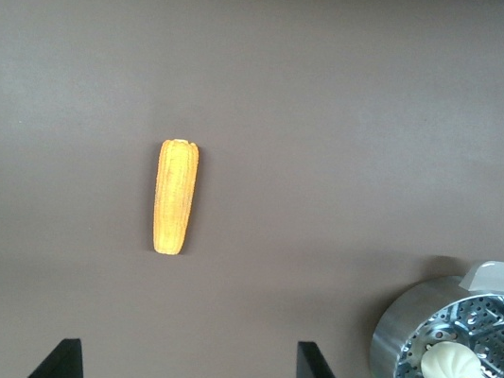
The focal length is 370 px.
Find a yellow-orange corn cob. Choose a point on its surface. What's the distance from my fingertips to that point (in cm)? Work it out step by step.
Where the fingertips would meet: at (193, 350), depth ≈ 16.4 cm
Yellow-orange corn cob: at (178, 163), depth ≈ 46.7 cm
Ahead = object depth - fingertip depth = 46.7 - 16.4 = 30.3 cm
Right of the fingertips ≈ -3.9 cm
Down from the fingertips ≈ -12.7 cm
Distance = √(ahead² + right² + down²) = √(30.3² + (-3.9)² + (-12.7)²) = 33.1 cm
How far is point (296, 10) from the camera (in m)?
0.479
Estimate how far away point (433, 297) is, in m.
0.492
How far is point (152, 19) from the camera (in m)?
0.479
